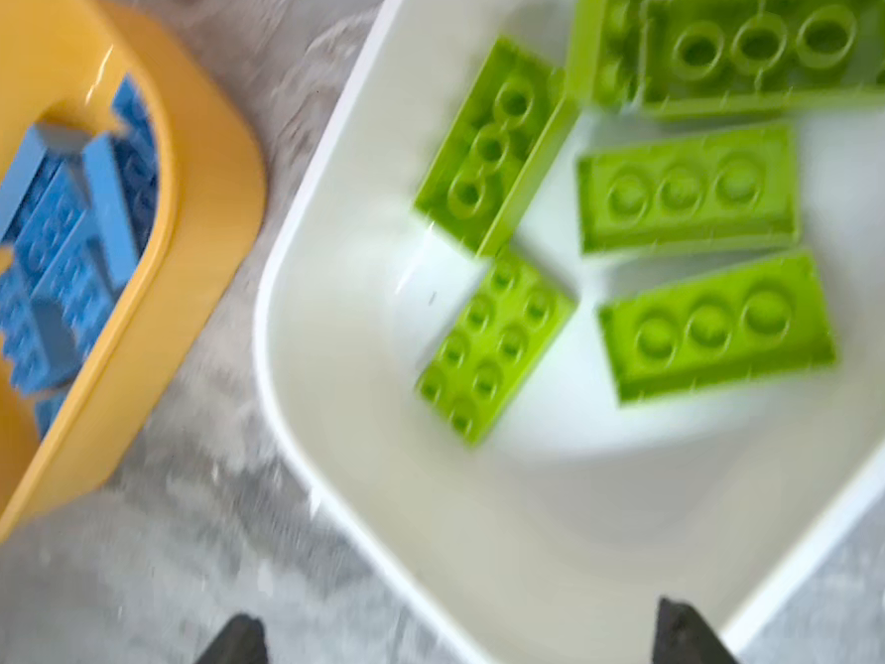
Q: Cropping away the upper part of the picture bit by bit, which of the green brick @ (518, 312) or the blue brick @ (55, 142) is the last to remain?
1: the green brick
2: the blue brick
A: 1
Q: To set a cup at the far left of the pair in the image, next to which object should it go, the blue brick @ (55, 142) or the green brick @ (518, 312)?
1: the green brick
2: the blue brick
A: 2
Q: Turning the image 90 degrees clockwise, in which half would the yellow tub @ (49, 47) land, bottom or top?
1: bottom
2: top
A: 2
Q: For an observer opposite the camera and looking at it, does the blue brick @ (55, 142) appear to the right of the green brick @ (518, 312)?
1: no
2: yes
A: 2
